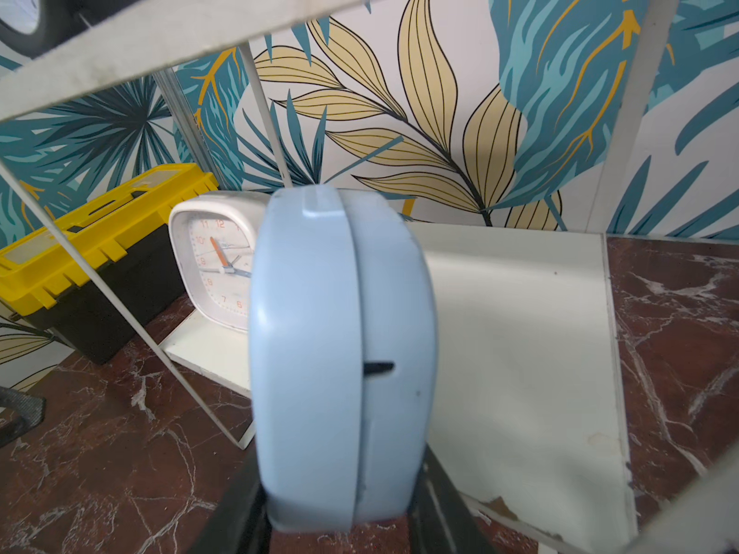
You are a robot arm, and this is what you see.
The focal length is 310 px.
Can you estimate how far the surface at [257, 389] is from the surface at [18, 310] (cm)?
approximately 53.2 centimetres

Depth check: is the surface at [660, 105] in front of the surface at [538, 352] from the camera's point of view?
no

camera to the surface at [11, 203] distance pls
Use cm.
approximately 45.7 centimetres

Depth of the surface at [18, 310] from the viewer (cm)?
approximately 36.1 centimetres

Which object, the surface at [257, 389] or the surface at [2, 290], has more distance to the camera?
the surface at [2, 290]

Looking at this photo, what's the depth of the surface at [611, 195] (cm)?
approximately 23.4 centimetres

